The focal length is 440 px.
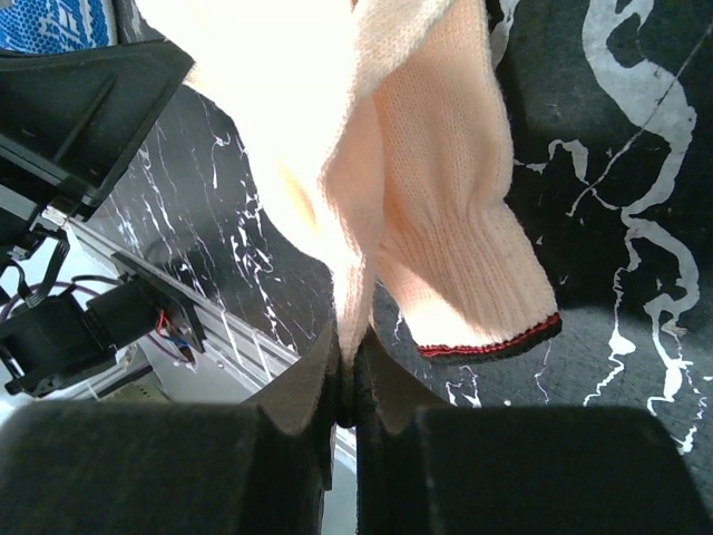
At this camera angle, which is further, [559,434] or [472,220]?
[472,220]

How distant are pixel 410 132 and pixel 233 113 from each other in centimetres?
11.1

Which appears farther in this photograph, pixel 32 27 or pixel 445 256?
pixel 32 27

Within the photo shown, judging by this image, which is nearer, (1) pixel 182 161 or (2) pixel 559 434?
(2) pixel 559 434

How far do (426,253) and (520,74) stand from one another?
54 mm

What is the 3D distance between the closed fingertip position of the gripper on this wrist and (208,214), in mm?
188

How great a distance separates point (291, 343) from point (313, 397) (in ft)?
0.754

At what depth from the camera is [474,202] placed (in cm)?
12.4

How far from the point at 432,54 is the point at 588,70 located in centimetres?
3.8

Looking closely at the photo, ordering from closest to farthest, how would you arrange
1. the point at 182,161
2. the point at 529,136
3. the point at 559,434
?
1. the point at 559,434
2. the point at 529,136
3. the point at 182,161

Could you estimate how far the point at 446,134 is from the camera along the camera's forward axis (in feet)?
0.392

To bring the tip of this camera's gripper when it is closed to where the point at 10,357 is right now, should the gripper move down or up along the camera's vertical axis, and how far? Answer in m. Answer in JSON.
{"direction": "down", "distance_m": 0.057}

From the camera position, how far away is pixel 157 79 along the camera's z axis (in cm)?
20.3

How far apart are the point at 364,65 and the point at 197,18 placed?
11.6 cm

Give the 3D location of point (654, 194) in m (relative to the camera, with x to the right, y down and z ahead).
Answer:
(0.072, -0.019, 0.105)

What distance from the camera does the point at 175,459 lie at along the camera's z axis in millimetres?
30

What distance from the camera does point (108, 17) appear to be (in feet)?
0.822

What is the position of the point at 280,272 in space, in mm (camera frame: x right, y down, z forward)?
(-47, 0, 264)

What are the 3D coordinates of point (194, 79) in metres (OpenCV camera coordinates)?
(-0.078, -0.092, 0.207)

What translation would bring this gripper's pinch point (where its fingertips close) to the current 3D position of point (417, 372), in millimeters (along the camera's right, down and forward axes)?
(32, 29, 64)

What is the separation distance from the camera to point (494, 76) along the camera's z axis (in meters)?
0.114

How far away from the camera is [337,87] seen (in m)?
0.102

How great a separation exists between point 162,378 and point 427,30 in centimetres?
80.3

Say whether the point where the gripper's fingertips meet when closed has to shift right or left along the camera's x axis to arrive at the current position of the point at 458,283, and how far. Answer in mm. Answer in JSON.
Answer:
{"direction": "right", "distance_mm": 32}

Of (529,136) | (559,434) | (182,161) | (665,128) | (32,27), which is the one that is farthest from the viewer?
(32,27)

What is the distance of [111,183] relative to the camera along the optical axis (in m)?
0.211

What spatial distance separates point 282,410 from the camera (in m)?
0.074
